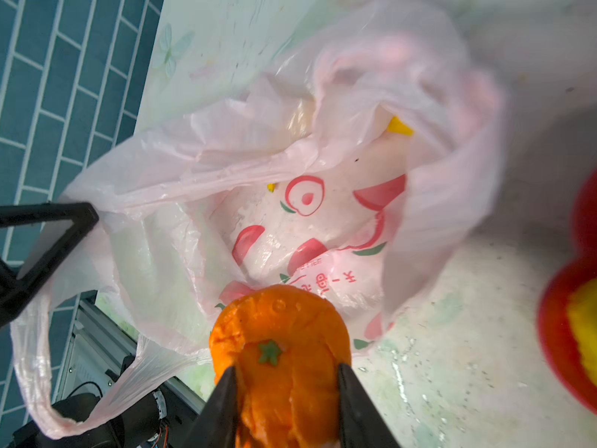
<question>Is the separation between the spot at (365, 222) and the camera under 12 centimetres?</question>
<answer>No</answer>
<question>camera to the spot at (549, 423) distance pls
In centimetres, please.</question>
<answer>19.1 centimetres</answer>
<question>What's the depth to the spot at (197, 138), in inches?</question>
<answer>7.3 inches</answer>
